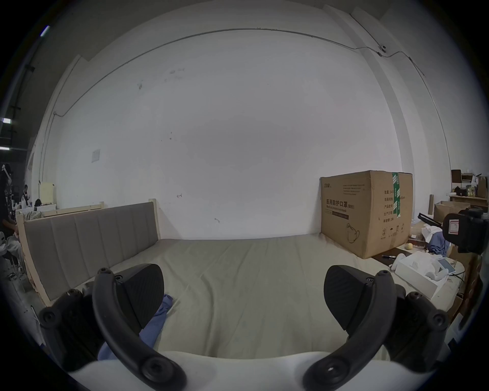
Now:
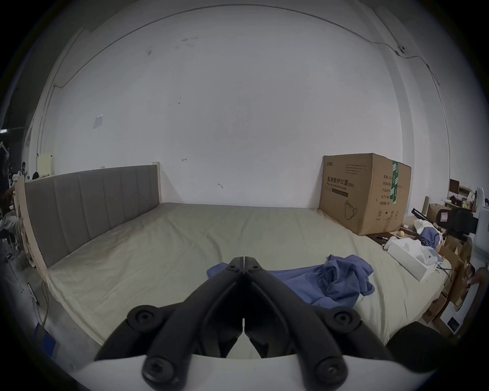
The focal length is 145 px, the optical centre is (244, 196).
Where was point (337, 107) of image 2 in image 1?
[328, 123]
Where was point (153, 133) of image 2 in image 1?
[147, 169]
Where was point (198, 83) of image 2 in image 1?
[187, 116]
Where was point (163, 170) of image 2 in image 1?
[159, 207]
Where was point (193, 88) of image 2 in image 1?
[183, 121]
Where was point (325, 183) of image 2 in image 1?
[325, 206]
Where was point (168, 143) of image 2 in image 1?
[163, 179]
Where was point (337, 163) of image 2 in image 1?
[335, 185]
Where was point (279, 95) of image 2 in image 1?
[267, 121]
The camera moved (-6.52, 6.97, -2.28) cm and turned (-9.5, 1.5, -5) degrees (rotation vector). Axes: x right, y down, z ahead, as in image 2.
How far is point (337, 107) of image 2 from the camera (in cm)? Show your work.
In image 1: (328, 123)
Lens distortion: too large to triangulate
Depth ~ 106.5 cm
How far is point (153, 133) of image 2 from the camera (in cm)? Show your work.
In image 1: (147, 169)
Lens distortion: too large to triangulate
Depth ~ 113.5 cm
